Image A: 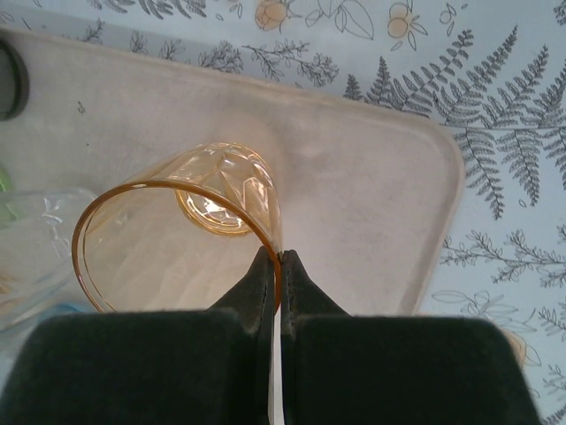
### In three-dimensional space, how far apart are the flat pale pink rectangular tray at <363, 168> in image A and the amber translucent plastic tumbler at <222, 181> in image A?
around 0.085 m

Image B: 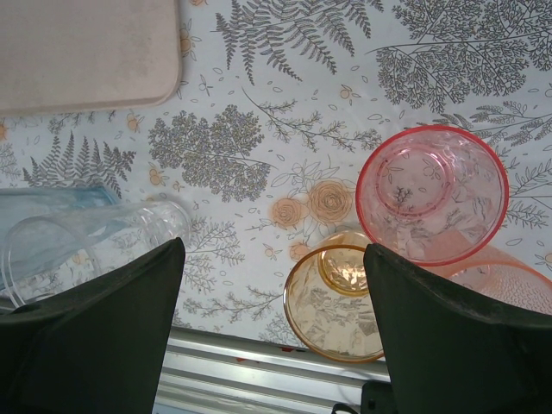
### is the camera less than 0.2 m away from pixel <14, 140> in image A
no

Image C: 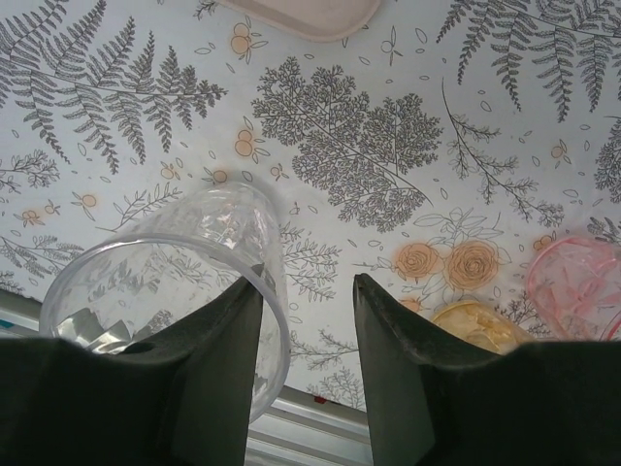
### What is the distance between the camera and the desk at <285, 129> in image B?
around 0.303 m

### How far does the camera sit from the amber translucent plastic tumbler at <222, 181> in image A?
around 0.179 m

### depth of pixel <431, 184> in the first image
around 0.203 m

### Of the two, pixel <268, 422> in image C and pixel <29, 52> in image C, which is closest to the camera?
pixel <29, 52> in image C

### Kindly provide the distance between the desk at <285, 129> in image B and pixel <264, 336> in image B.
around 0.208 m

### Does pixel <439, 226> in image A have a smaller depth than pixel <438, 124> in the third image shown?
yes

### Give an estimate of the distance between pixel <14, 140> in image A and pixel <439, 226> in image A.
around 0.307 m

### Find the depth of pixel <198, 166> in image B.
around 0.331 m

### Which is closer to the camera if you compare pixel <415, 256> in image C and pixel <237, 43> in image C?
pixel <237, 43> in image C

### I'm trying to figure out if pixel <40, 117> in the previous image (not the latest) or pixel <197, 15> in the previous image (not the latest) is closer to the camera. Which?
pixel <197, 15> in the previous image (not the latest)

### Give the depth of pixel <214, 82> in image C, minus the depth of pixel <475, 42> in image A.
0.045 m

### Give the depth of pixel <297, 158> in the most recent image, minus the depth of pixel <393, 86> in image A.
0.047 m

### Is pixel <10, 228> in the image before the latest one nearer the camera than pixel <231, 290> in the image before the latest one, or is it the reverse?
pixel <10, 228> in the image before the latest one

